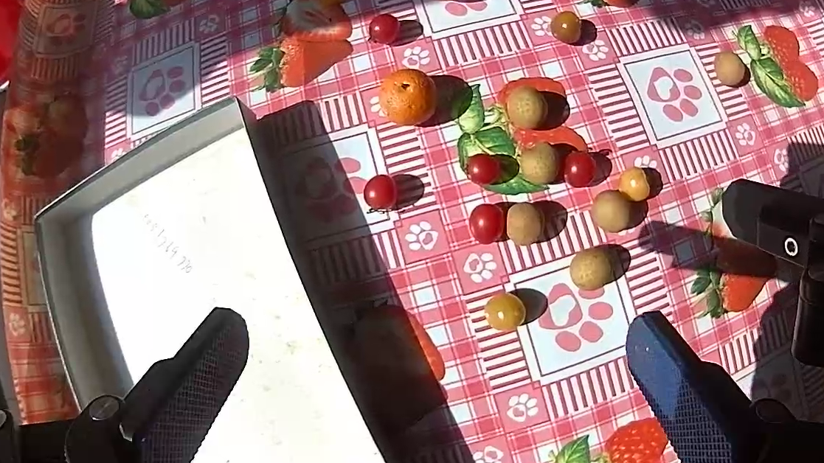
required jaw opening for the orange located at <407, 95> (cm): 3.6
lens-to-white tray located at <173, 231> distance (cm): 28.3
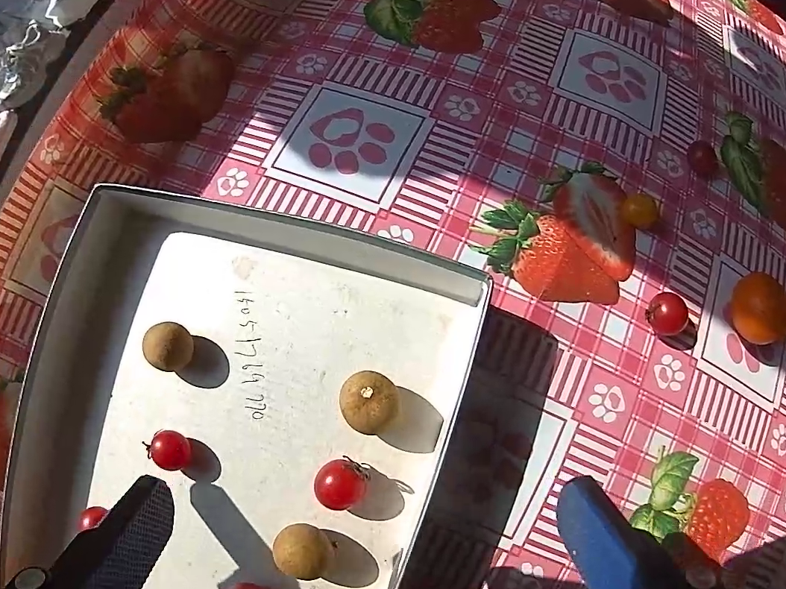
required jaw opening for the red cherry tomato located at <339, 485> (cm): 2.1
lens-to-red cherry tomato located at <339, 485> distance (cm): 18.4
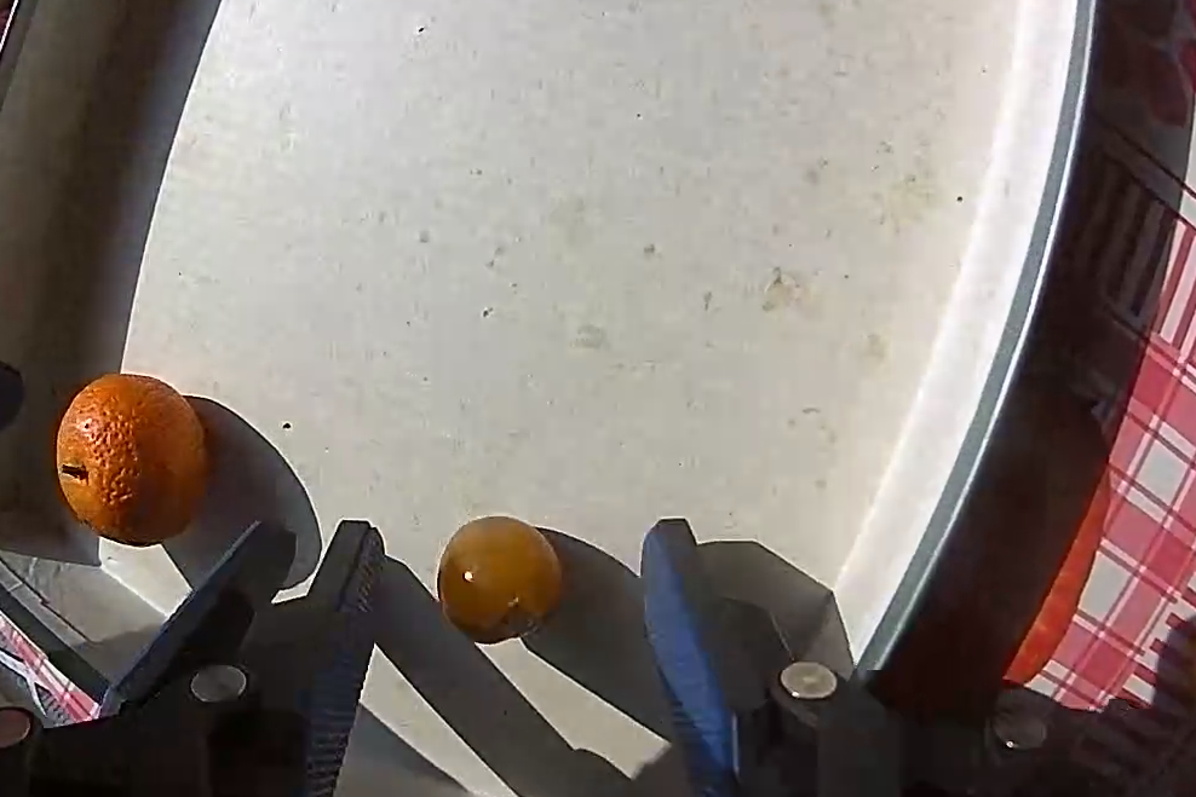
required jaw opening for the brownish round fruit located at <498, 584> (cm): 2.2
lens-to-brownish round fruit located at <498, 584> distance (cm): 12.1
